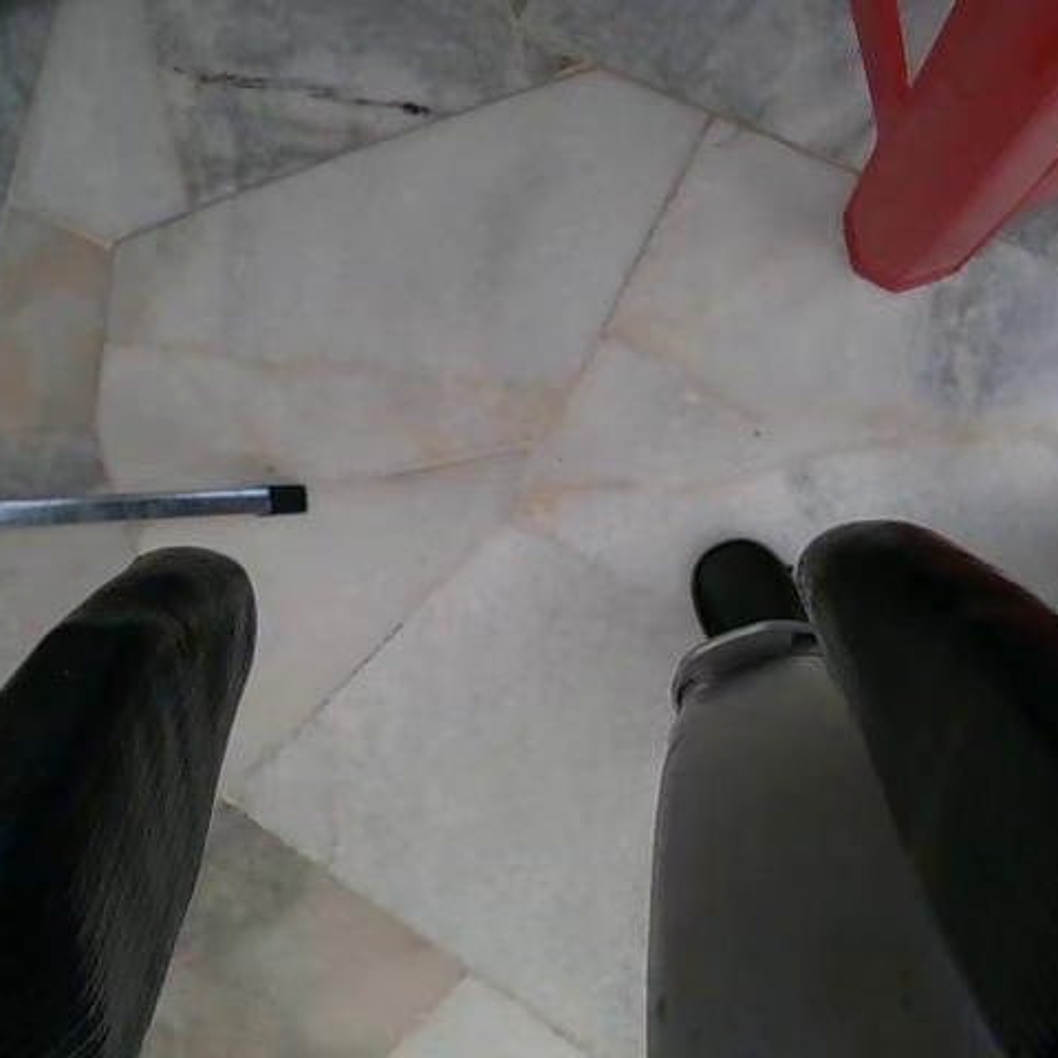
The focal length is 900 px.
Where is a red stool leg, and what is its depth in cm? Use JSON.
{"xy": [1019, 76], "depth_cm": 35.8}
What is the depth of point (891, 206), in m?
0.521
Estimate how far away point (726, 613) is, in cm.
58.4
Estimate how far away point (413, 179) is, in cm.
65.8
